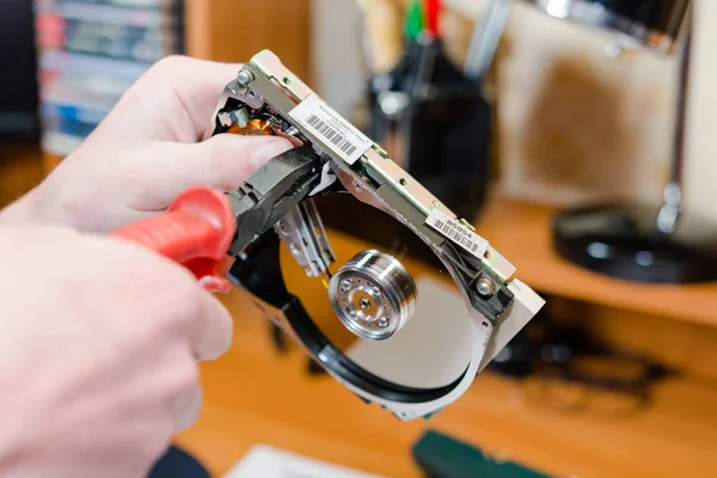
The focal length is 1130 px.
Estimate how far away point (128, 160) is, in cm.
42.5
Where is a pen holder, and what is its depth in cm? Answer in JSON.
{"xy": [434, 124], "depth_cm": 63.6}
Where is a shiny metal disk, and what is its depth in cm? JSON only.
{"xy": [373, 295], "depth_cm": 38.2}
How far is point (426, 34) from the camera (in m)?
0.623
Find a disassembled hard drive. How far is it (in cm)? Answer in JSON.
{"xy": [366, 276], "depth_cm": 37.8}
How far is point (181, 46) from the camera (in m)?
0.635
